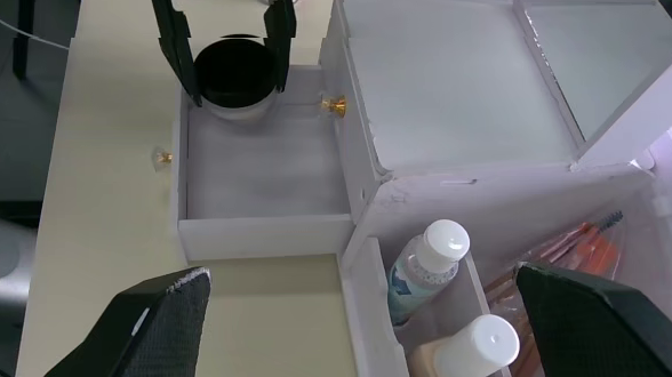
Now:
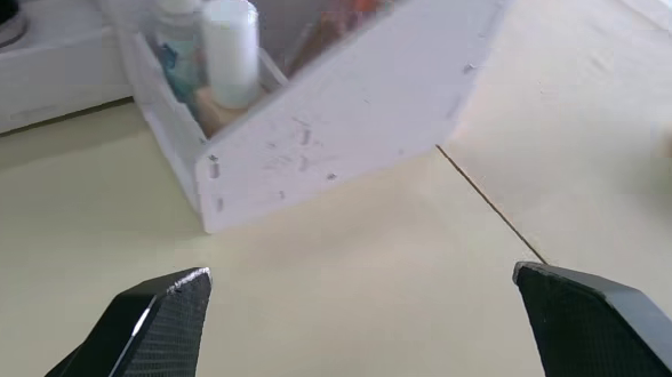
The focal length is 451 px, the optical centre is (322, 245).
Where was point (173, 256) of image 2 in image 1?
out of view
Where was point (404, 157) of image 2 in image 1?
out of view
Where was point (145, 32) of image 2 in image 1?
[381, 242]
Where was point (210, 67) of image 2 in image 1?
[448, 357]
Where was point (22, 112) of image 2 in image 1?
[243, 252]
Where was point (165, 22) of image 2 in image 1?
[413, 268]
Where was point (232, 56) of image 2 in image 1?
[477, 371]
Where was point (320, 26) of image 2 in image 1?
[538, 263]
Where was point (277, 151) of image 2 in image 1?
out of view
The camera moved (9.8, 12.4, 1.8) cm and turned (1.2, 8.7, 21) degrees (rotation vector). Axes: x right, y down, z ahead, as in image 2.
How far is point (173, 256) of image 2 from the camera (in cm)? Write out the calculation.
Same point in image 1: out of view, so can't triangulate
Depth ≈ 26.2 cm
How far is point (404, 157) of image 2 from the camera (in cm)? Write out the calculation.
Same point in image 1: out of view, so can't triangulate
Depth ≈ 32.4 cm
